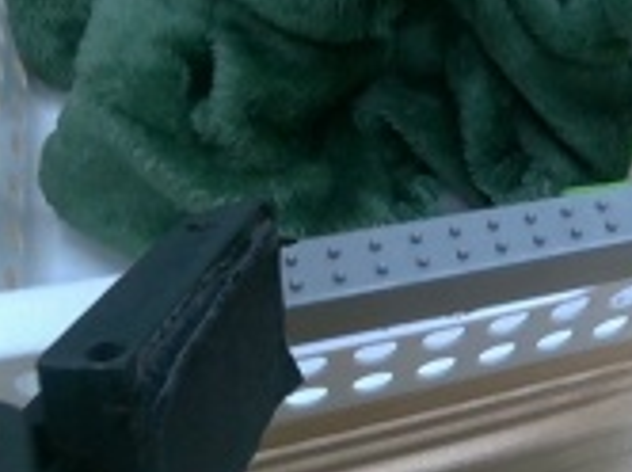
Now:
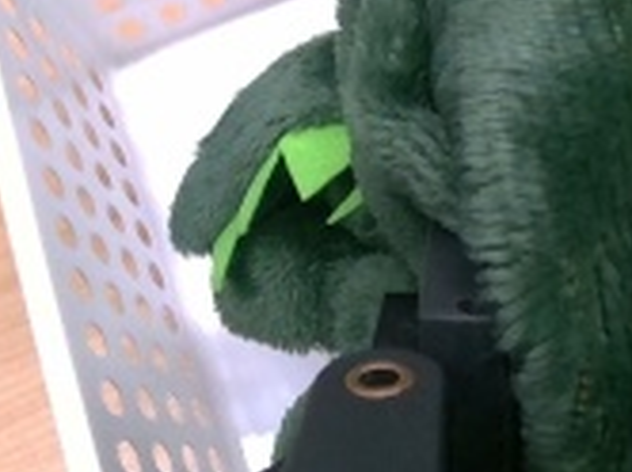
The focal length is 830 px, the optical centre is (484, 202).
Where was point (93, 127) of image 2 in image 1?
out of view
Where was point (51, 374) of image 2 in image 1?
out of view
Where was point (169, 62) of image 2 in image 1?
out of view
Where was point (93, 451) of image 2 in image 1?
out of view
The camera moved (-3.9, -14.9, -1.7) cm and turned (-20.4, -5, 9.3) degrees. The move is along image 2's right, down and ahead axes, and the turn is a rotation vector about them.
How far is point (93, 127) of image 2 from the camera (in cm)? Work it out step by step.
Same point in image 1: out of view, so can't triangulate
Estimated depth ~ 24.0 cm
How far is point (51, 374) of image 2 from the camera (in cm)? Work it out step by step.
Same point in image 1: out of view, so can't triangulate
Estimated depth ~ 17.0 cm
